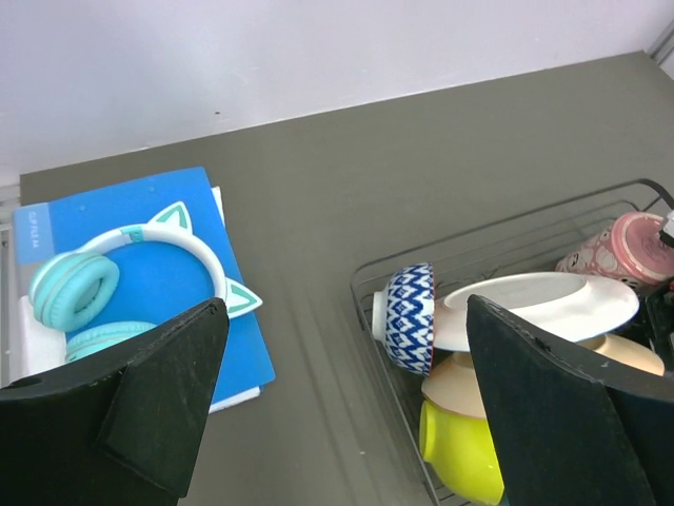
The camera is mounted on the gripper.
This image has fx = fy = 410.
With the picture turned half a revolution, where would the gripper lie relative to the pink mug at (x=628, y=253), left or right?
Right

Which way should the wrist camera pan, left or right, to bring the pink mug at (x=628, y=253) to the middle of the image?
Right

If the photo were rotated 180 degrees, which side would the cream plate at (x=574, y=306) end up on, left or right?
Left

